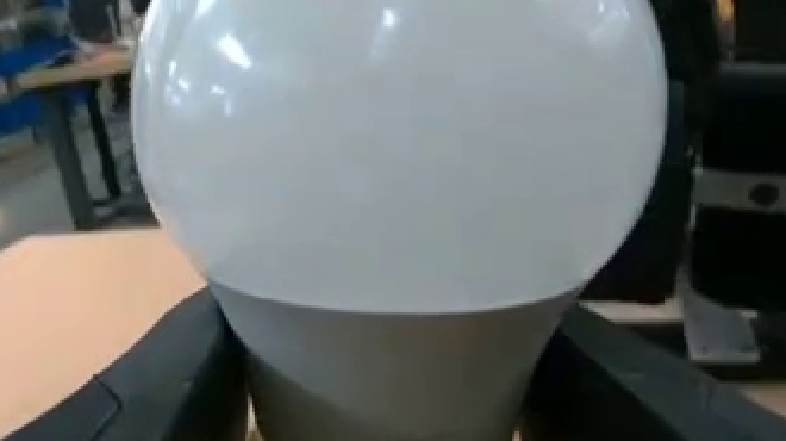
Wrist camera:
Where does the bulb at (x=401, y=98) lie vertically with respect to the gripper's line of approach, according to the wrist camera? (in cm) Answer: up by 3.9 centimetres
